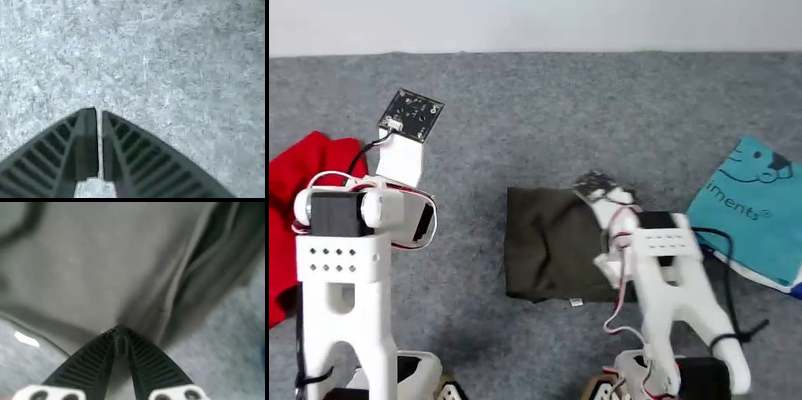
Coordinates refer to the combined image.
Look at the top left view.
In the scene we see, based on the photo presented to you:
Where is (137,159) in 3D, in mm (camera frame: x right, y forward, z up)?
(1, 109, -14)

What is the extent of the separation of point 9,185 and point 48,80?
7.21 inches

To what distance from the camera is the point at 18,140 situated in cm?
28.4

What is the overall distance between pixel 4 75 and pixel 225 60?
0.135 m

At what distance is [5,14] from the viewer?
0.899ft

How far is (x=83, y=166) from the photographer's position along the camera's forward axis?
0.405 ft

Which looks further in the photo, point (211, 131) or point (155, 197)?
point (211, 131)

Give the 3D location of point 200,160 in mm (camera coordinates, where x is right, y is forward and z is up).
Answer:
(40, 274, -36)

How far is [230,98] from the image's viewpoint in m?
0.268

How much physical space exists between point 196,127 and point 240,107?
2.8 cm

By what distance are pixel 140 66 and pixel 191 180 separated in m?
0.174

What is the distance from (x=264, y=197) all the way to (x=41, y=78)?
15.0 cm

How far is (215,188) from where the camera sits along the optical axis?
9.7 cm

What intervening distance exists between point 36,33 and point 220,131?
0.412 ft

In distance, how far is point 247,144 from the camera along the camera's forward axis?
0.271 metres

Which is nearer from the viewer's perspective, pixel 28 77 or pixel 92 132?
pixel 92 132

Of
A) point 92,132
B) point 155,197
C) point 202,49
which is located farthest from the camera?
point 202,49

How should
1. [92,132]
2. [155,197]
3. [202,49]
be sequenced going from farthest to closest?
[202,49] > [92,132] > [155,197]

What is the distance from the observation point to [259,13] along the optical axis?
26.0 centimetres

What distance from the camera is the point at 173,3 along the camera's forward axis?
26.4cm

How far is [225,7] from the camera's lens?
0.262m

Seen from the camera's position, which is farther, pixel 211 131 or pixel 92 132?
pixel 211 131

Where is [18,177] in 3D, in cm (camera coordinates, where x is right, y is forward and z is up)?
(-2.5, 10.1, -1.7)
